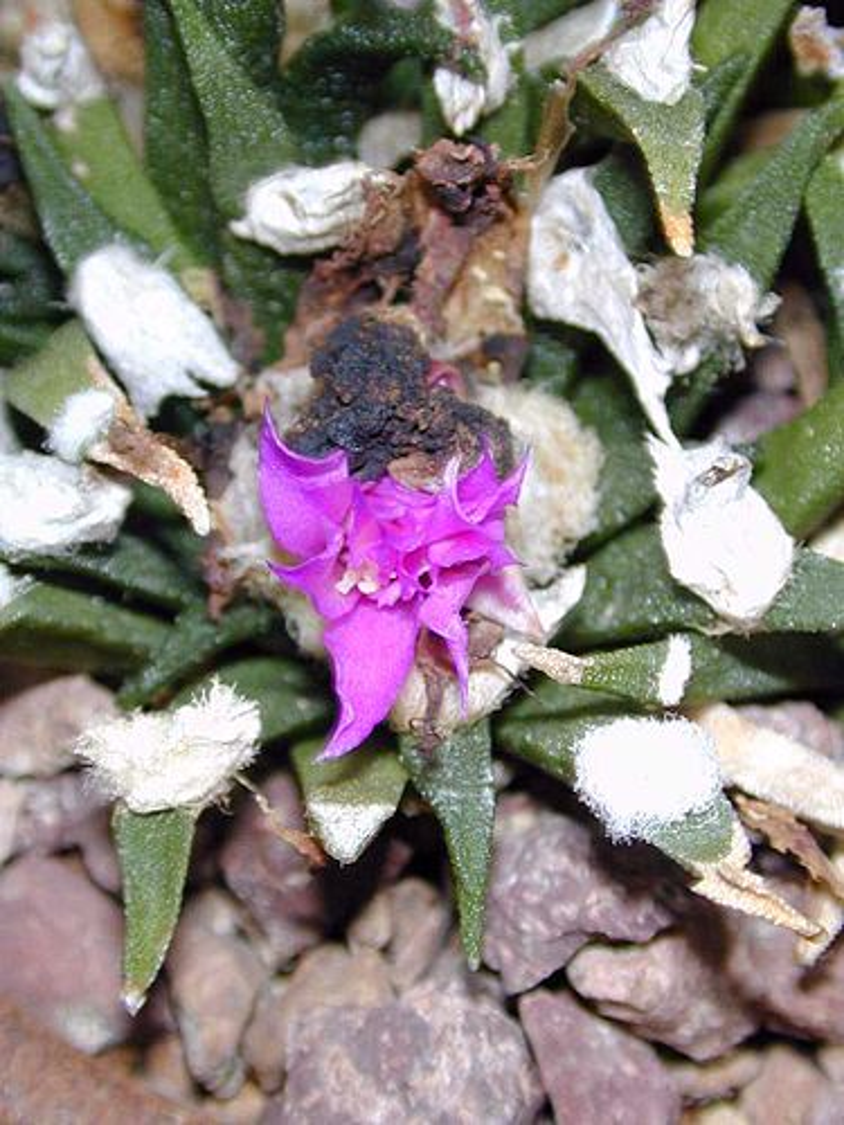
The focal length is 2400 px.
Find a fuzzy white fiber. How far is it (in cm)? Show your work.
Pixel: (593, 284)
Edge pixels: (548, 185), (671, 442)
Span in the image = sqrt((671 - 548)^2 + (442 - 185)^2) = 285 px
Physical span ≈ 2.7 cm
Depth = focal length * physical span / span in the image = 2400 * 2.7 / 285 = 22.7 cm
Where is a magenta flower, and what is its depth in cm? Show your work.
Pixel: (390, 568)
Edge pixels: (268, 419), (467, 685)
Span in the image = sqrt((467 - 268)^2 + (685 - 419)^2) = 332 px
Physical span ≈ 2.9 cm
Depth = focal length * physical span / span in the image = 2400 * 2.9 / 332 = 21.0 cm
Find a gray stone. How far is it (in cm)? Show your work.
Pixel: (214, 991)
Edge pixels: (210, 892), (219, 1096)
Span in the image = sqrt((219 - 210)^2 + (1096 - 892)^2) = 204 px
Physical span ≈ 2.1 cm
Depth = focal length * physical span / span in the image = 2400 * 2.1 / 204 = 24.7 cm
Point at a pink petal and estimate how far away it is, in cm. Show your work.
Pixel: (367, 669)
Edge pixels: (338, 757), (385, 608)
Span in the image = sqrt((385 - 338)^2 + (757 - 608)^2) = 156 px
Physical span ≈ 1.4 cm
Depth = focal length * physical span / span in the image = 2400 * 1.4 / 156 = 21.5 cm
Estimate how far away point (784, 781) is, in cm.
22.9
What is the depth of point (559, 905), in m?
0.24
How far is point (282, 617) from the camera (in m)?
0.23
